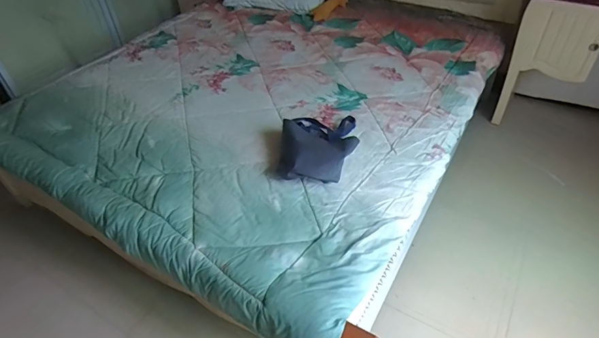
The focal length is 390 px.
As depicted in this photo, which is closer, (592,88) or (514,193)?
(592,88)

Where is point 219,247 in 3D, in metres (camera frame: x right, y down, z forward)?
(-0.233, 0.227, 1.124)

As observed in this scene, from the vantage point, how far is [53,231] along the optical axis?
90.36 inches

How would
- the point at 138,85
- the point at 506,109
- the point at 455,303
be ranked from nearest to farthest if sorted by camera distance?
the point at 455,303 < the point at 138,85 < the point at 506,109

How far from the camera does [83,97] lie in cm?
186.1

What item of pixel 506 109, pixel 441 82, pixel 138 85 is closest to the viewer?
pixel 441 82

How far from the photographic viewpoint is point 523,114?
2136 mm

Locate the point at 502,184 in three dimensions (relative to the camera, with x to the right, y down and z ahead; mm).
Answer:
(1241, 94, 2361)

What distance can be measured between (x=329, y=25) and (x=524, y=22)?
970 mm

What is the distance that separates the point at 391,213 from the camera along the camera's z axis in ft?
3.867

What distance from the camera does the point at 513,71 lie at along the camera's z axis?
6.656ft

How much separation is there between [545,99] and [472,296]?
118.3 centimetres

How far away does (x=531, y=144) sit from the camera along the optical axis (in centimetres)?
219.1

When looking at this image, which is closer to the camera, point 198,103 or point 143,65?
point 198,103

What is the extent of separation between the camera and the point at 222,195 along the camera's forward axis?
50.91 inches

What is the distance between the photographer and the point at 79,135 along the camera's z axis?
1644 mm

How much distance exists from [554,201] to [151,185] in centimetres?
216.0

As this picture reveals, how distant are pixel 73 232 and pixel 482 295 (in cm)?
213.9

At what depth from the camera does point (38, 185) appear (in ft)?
4.712

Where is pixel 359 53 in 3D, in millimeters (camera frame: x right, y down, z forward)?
(306, -586, 1963)

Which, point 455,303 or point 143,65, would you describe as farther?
point 143,65

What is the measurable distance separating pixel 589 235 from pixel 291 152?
5.908ft

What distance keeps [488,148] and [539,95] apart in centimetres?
41.1
